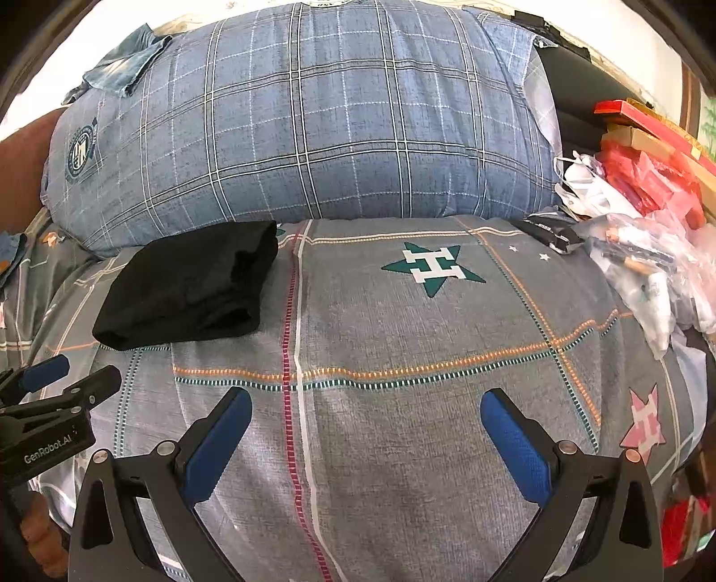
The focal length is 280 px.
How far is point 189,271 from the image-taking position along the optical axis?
0.218 metres

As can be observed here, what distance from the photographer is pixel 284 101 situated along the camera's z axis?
1.093 feet

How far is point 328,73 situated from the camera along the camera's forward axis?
1.039ft

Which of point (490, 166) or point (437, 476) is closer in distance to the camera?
point (437, 476)

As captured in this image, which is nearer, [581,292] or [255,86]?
[581,292]

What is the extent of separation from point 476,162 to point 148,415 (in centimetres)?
55.8

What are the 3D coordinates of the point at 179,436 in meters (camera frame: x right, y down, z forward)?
(-0.146, 0.100, 0.163)

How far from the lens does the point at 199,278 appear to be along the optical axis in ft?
0.661

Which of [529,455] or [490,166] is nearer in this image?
[529,455]

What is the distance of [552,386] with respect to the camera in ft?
0.609

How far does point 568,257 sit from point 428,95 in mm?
333

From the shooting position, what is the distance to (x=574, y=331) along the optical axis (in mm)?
217

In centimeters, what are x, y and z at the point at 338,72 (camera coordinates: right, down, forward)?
(-4.2, -37.5, 31.7)

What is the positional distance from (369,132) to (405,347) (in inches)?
13.33

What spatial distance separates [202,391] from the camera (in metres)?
0.189

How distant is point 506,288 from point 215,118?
0.502 metres

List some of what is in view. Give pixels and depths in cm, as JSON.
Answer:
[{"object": "pants", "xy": [187, 287], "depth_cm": 19.3}]

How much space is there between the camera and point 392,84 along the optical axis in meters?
0.331
